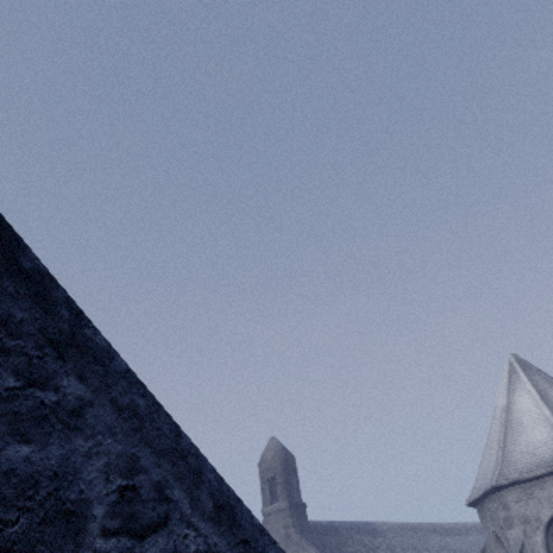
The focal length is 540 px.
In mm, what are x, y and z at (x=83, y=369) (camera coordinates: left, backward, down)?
(764, -2188, 362)

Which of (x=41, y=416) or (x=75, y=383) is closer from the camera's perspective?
(x=41, y=416)

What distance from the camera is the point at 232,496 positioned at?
8.30 ft

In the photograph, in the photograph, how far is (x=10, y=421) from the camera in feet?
6.24

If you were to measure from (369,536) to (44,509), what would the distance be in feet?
107

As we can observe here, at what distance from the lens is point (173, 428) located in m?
2.46

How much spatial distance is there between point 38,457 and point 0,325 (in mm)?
496

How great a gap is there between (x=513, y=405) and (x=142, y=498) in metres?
20.3

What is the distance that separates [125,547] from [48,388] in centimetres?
63

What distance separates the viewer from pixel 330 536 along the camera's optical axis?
28.3 metres

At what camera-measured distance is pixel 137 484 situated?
7.00 feet

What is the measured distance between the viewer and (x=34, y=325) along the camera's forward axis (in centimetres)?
212

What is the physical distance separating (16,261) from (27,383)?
1.76ft

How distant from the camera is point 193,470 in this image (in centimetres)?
239

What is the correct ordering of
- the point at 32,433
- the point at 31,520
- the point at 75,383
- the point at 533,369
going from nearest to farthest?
the point at 31,520, the point at 32,433, the point at 75,383, the point at 533,369

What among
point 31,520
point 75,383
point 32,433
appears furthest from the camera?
point 75,383

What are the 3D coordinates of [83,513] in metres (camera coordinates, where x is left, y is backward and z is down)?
(0.66, -1.94, 0.81)

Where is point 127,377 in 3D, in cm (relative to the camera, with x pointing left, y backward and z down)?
(65, -240, 43)

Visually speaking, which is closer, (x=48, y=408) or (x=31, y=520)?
(x=31, y=520)

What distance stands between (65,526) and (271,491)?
28449 millimetres

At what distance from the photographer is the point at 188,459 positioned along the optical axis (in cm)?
242

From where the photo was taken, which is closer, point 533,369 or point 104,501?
point 104,501

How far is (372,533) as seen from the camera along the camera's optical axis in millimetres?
31636
